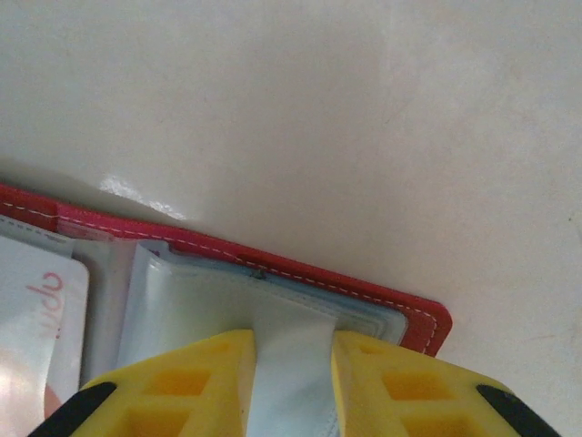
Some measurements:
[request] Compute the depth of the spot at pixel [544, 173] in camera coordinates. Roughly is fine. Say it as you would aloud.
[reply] eight centimetres
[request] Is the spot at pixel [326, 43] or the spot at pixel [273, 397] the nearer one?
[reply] the spot at pixel [326, 43]
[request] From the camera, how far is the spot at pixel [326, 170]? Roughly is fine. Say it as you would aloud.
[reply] eight centimetres
